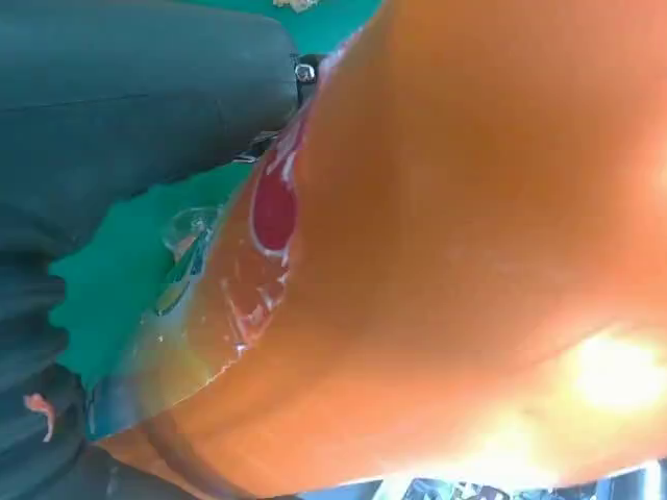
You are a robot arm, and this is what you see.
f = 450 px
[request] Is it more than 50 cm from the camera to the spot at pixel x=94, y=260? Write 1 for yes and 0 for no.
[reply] 0
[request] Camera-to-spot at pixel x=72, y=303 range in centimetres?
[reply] 32.7 cm
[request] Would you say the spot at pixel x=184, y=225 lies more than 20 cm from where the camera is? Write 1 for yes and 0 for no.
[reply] 1
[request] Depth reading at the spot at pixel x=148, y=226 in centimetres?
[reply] 35.8 cm
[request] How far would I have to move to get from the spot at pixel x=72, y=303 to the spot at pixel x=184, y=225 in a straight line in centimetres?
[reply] 9.6 cm
